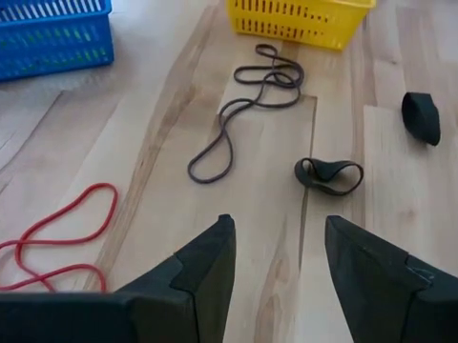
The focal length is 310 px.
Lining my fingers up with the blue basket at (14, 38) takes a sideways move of 20.4 centimeters left.
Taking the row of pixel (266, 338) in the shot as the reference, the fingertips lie above it.
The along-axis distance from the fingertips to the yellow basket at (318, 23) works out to 24.4 centimeters.
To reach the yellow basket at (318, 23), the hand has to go right.
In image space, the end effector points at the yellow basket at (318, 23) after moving up.
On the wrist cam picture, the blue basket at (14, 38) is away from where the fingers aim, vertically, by 7.4 centimeters up.
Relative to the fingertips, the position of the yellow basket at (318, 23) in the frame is higher.
